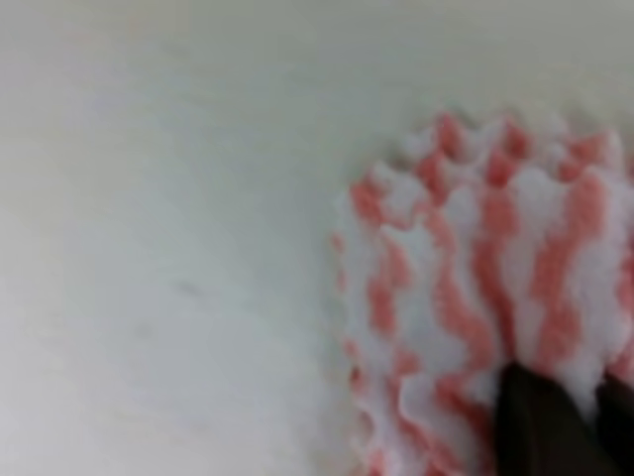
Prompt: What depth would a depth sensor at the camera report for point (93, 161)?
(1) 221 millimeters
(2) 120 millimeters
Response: (2) 120 millimeters

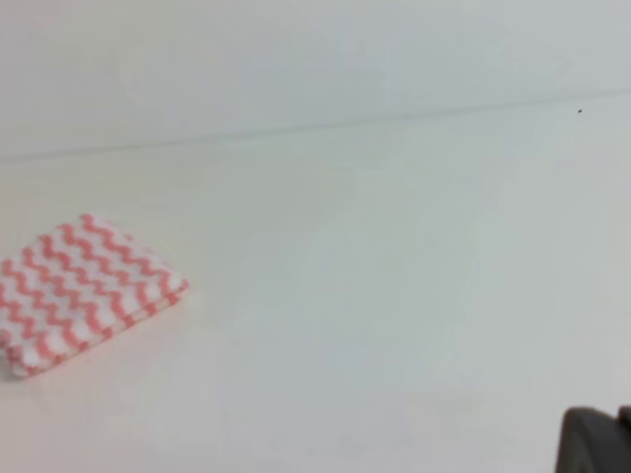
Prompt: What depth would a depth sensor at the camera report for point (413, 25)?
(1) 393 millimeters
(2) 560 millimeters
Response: (2) 560 millimeters

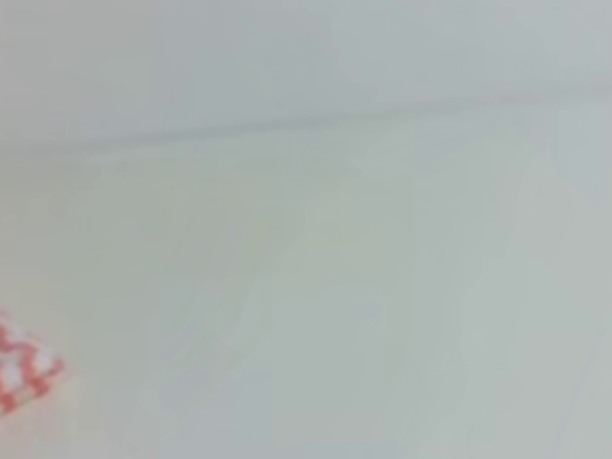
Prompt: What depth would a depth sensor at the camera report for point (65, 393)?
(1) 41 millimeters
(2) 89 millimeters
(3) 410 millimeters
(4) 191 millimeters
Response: (3) 410 millimeters

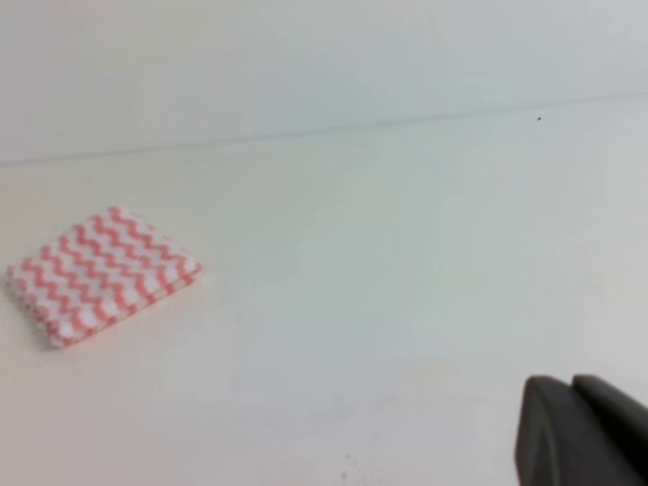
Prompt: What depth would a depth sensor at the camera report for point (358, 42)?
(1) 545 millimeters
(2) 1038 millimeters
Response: (1) 545 millimeters

